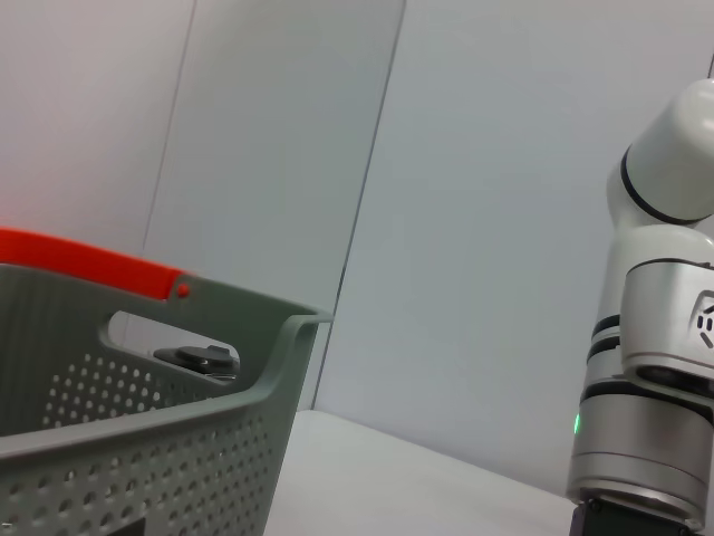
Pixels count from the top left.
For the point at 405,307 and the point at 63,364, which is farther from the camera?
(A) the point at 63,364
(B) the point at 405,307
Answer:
B
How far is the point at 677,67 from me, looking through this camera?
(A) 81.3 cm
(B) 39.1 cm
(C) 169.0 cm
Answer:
A
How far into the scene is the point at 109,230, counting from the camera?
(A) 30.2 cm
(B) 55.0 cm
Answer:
B
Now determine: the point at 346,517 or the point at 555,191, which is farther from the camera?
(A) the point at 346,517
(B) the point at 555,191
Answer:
B
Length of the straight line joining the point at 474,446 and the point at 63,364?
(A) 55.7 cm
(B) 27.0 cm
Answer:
A
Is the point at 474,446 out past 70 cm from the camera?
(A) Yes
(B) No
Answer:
A
